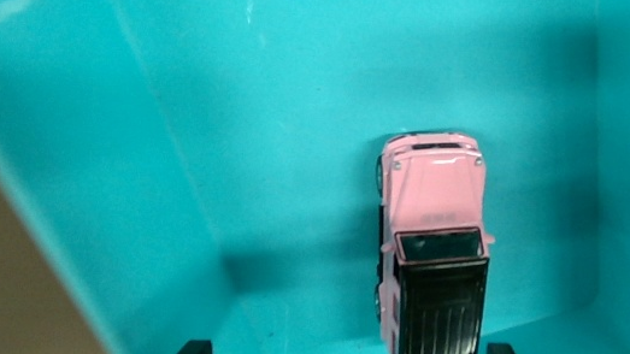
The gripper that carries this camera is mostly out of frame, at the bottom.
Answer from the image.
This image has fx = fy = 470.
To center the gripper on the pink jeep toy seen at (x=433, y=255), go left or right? Right
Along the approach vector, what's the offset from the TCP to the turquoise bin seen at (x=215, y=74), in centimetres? 6.5 cm
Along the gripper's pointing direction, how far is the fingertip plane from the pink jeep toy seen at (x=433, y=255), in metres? 0.062 m
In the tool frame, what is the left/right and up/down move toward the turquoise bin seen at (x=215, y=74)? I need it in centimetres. 6.7 cm left and 10.4 cm up
